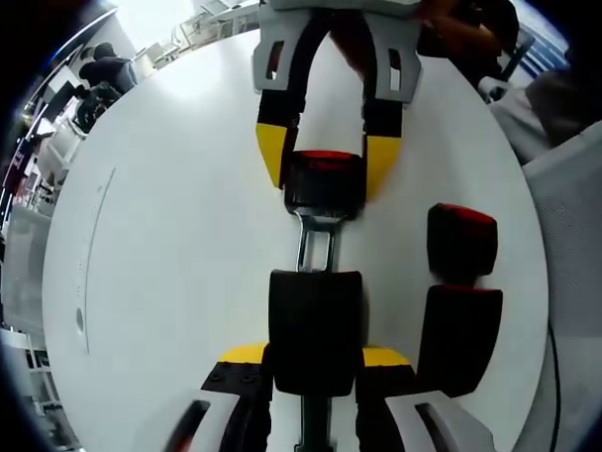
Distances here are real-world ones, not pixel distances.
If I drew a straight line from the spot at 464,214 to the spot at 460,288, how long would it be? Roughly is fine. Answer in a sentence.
Between the spot at 464,214 and the spot at 460,288, the distance is 47 mm.
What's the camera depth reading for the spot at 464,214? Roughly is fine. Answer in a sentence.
The depth of the spot at 464,214 is 103 mm.
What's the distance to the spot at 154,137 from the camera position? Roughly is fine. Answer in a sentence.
The distance from the camera to the spot at 154,137 is 227 mm.
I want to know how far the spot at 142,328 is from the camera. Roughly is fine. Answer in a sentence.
Relative to the camera, the spot at 142,328 sits at a depth of 140 mm.
